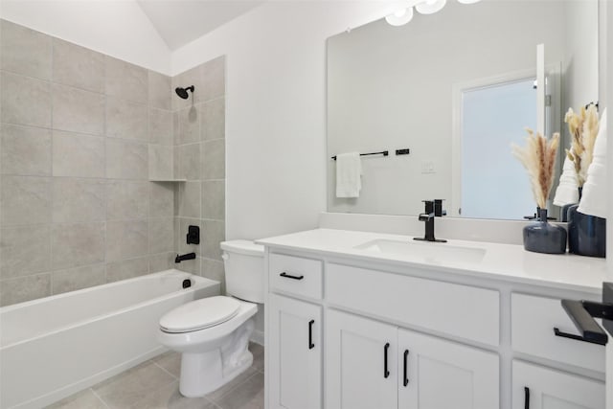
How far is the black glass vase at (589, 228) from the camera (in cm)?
93.7
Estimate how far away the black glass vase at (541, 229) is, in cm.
99.1
